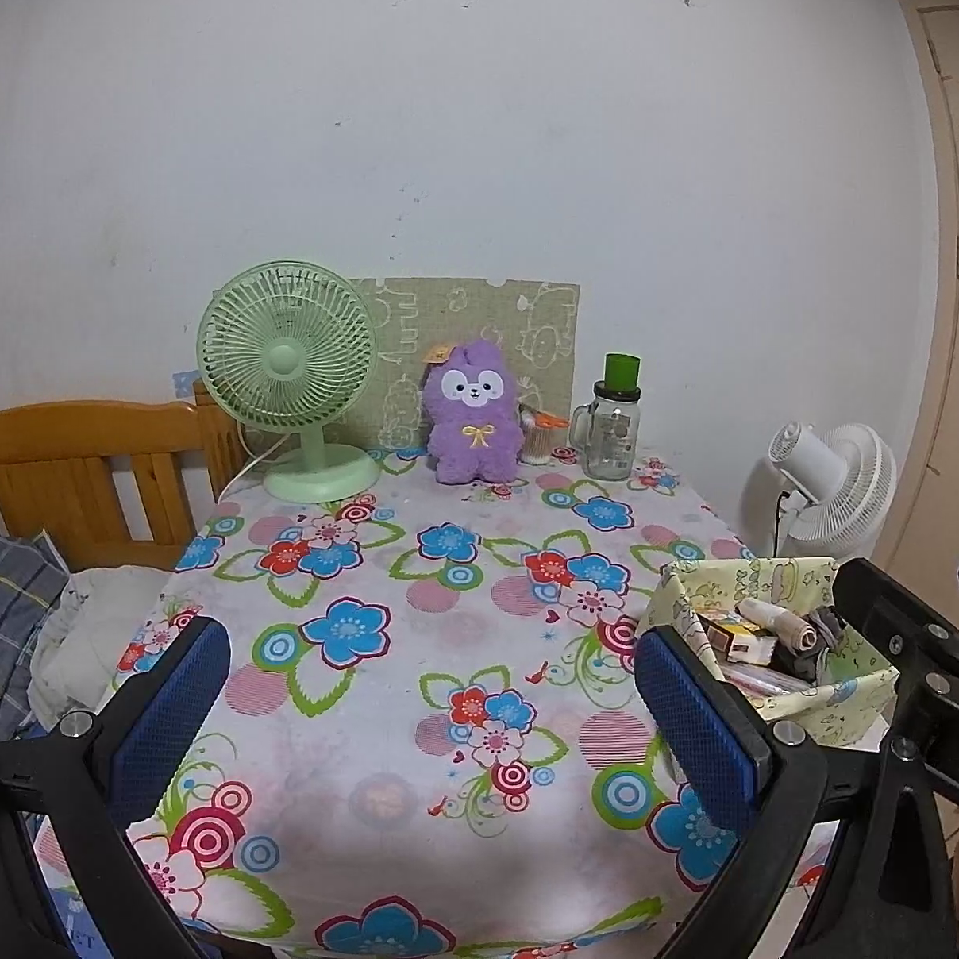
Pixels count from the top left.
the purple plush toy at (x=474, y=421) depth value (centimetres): 68.4
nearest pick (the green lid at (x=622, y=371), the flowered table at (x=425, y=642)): flowered table
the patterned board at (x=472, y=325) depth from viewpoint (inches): 29.4
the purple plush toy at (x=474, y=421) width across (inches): 5.0
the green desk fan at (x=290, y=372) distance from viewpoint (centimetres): 53.3
